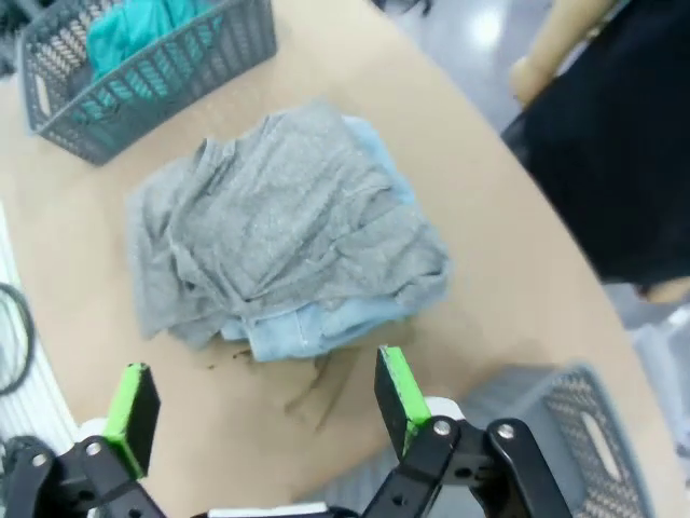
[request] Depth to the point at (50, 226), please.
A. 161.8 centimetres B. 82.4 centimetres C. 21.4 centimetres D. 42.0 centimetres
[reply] D
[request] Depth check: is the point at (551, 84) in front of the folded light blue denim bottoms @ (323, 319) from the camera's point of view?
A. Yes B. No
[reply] B
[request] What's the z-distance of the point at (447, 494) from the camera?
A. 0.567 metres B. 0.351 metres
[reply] B
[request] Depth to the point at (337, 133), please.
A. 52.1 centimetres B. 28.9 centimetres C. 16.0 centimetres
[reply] B
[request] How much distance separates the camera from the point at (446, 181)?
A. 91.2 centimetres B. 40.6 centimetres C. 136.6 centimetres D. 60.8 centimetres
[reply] B
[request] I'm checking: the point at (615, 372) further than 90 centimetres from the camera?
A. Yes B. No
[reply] B
